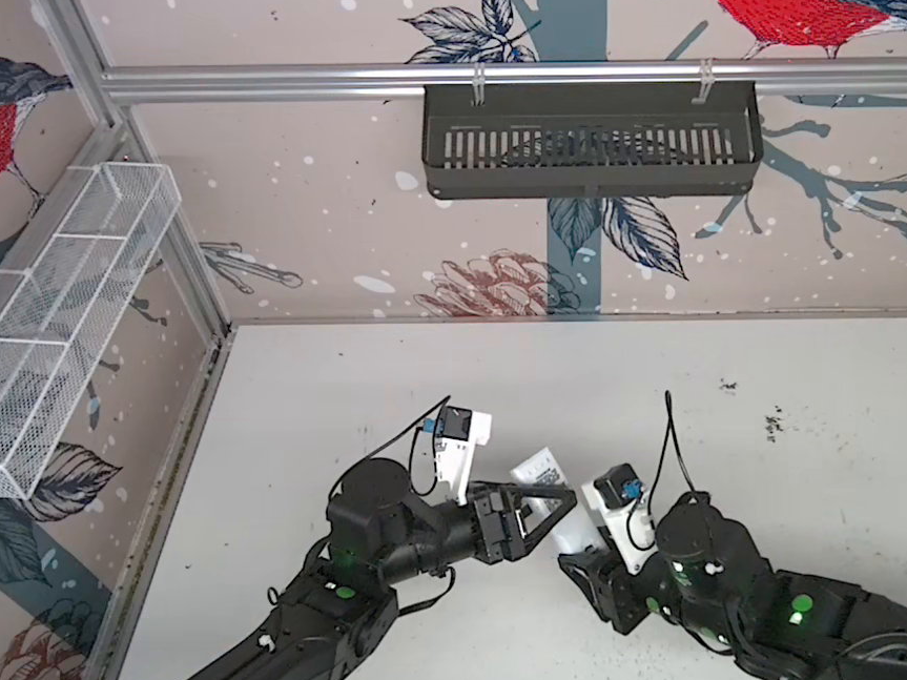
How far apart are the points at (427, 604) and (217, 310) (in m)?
0.79
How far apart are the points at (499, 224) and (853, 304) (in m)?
0.61
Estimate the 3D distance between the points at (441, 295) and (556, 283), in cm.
19.1
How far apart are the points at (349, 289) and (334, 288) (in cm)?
2.4
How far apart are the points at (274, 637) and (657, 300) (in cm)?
87.3
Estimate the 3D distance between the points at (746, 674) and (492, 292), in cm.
81.5
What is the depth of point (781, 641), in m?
0.57
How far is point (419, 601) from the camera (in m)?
0.70
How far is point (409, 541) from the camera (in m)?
0.68
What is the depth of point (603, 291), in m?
1.26
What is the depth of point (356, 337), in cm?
124.4
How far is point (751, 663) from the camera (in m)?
0.58
